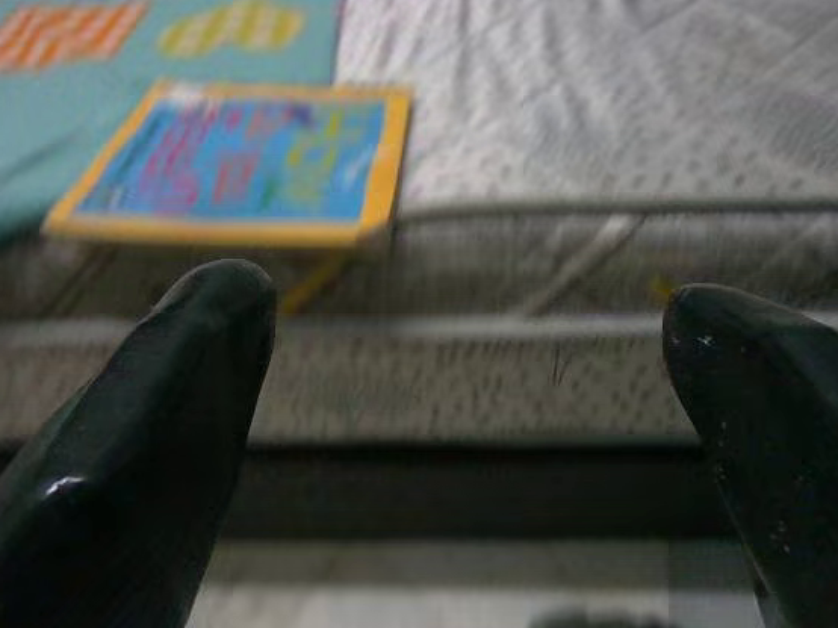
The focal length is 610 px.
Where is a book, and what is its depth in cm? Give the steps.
Pixel: (238, 164)
Edge pixels: (94, 161), (400, 170)
Apparent size = √((400 - 94)² + (170 - 161)²) = 306 px
Physical size ≈ 19.0 cm
Depth = focal length × physical size / apparent size = 610 × 19.0 / 306 = 37.9 cm
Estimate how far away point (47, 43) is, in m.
0.54
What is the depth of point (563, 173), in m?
0.37
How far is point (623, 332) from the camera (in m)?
0.36
